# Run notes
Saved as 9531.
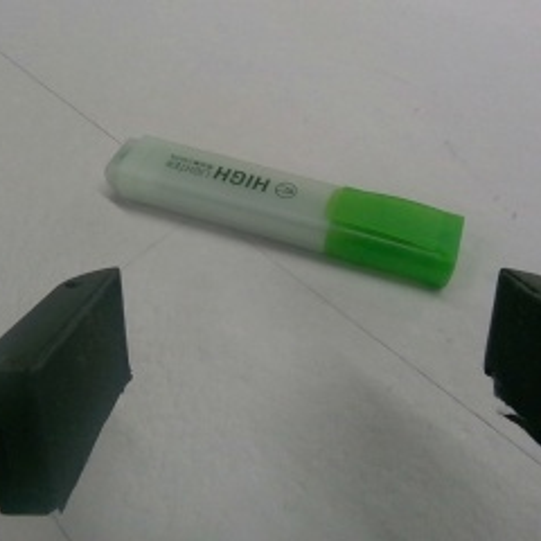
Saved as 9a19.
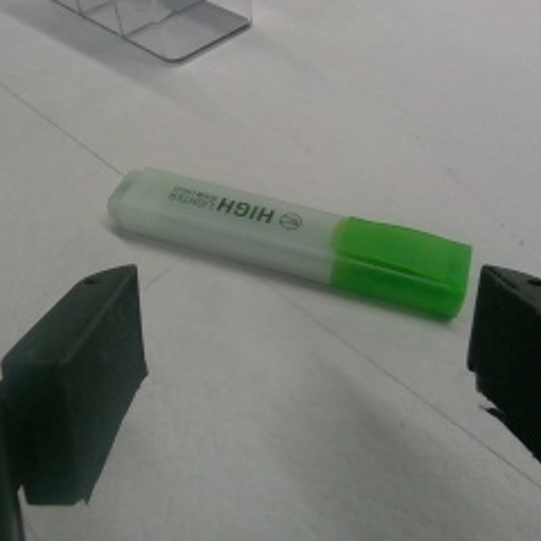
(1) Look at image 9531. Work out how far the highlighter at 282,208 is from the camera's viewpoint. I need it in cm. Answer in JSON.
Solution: {"value_cm": 15.5}
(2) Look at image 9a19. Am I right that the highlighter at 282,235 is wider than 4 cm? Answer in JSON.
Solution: {"value": false}
